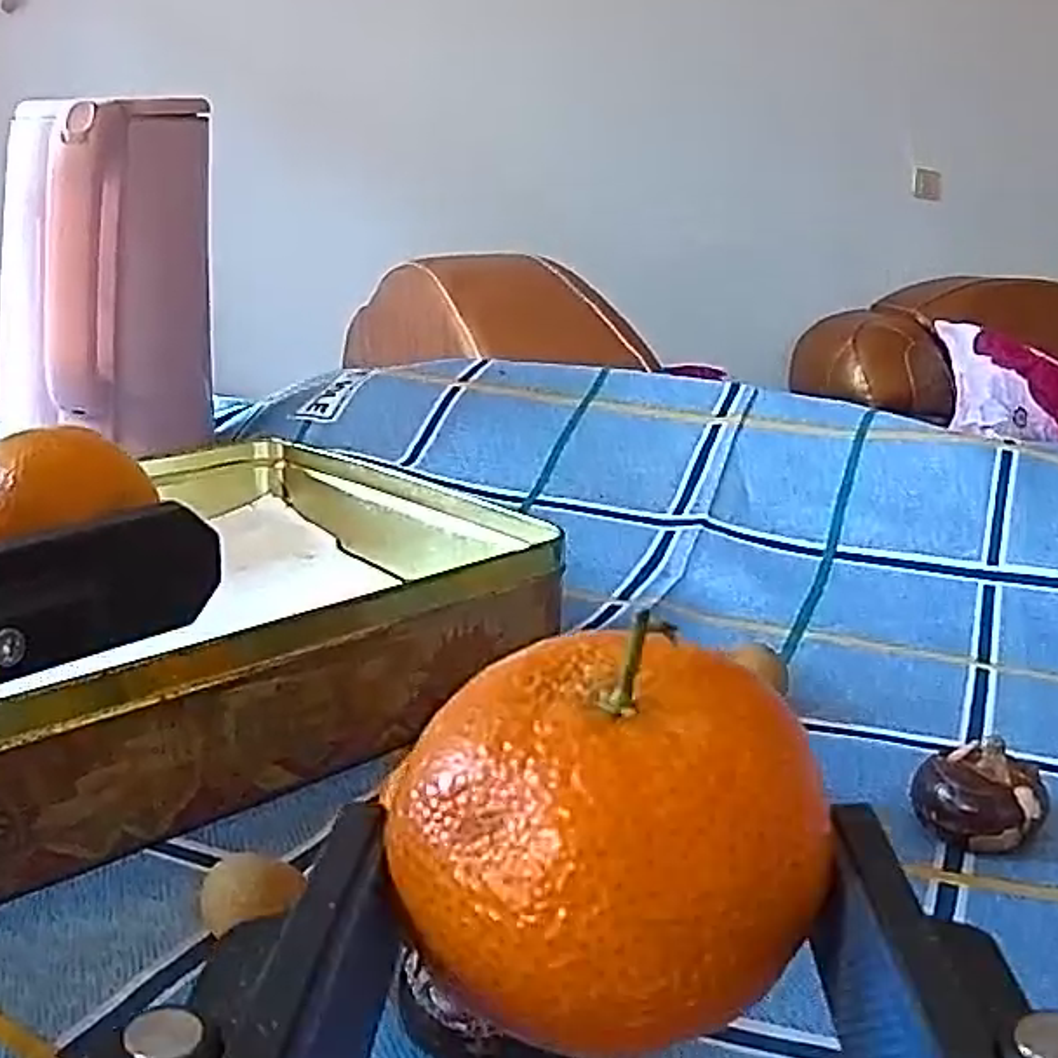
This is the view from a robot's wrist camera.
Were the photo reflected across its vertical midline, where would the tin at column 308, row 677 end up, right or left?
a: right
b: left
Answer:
a: right
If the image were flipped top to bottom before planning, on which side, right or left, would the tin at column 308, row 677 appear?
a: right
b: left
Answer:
b: left
